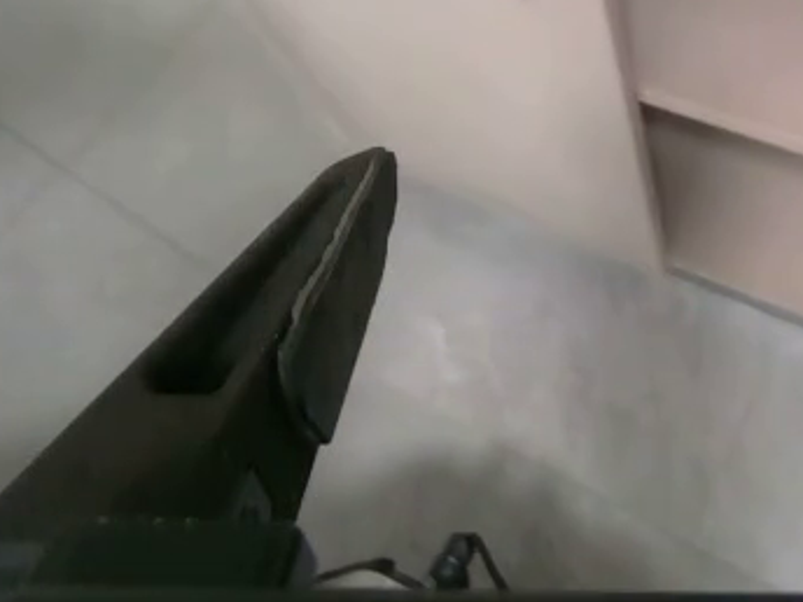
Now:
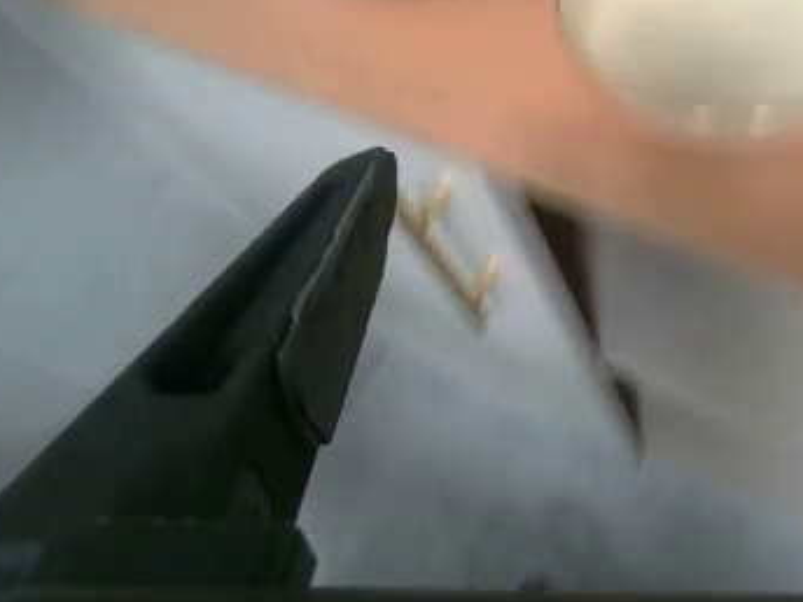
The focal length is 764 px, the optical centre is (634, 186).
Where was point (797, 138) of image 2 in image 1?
out of view
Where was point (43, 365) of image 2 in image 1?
[38, 135]
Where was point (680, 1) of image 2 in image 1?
out of view
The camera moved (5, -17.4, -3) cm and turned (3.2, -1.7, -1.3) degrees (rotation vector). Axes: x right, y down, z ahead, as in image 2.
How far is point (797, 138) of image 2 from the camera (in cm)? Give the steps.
In image 1: out of view, so can't triangulate
Estimated depth ≈ 25.2 cm
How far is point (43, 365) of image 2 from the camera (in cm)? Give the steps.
In image 1: (38, 135)
Lens distortion: too large to triangulate
Estimated depth ≈ 65.7 cm
